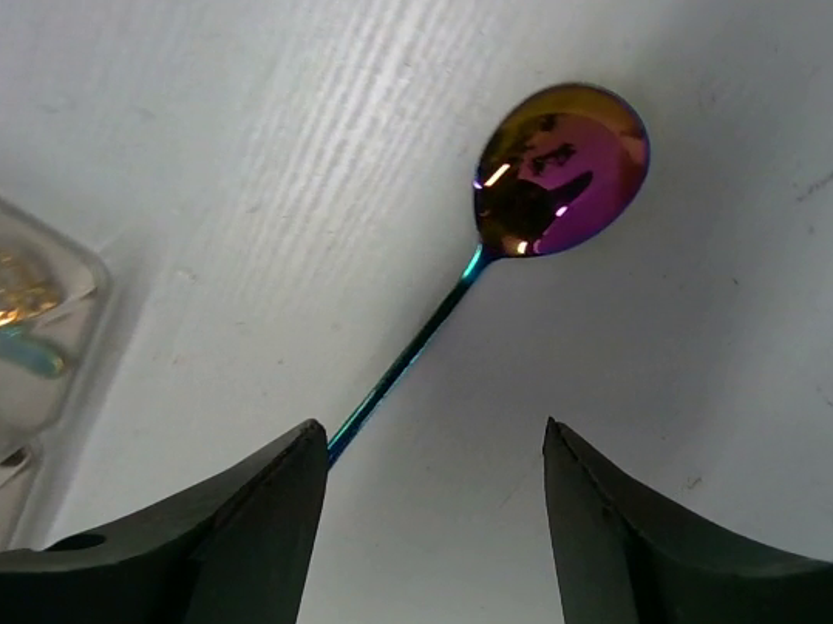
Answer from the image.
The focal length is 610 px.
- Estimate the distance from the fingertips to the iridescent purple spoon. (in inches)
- 3 inches
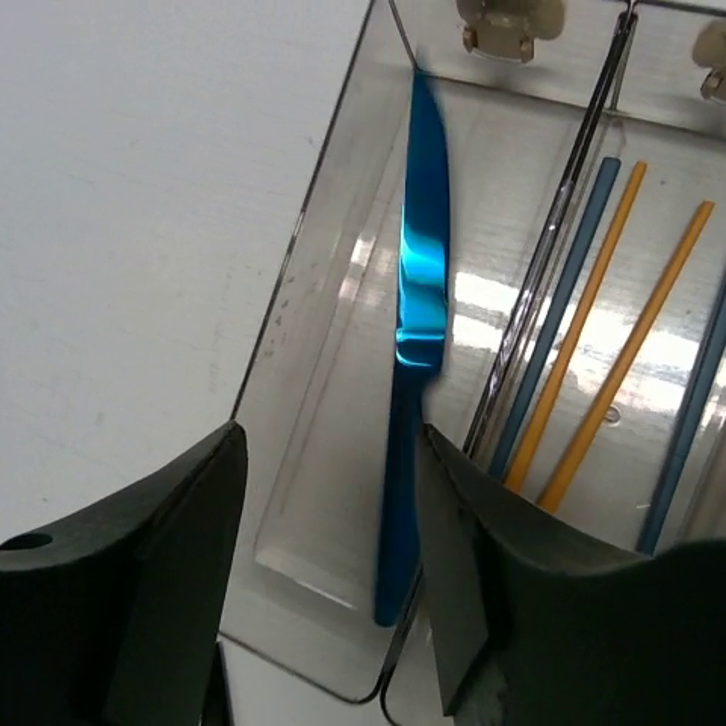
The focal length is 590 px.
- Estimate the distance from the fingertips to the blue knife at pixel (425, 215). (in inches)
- 5 inches
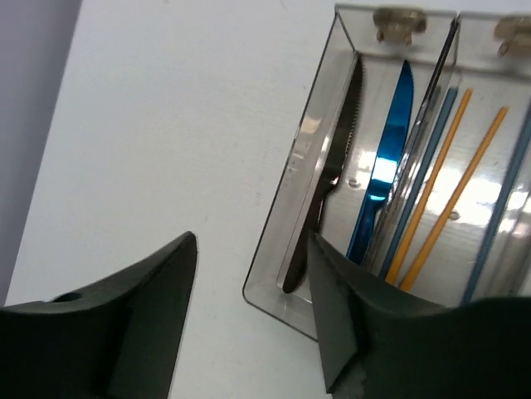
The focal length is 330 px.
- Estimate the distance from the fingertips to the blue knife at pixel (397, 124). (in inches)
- 7 inches
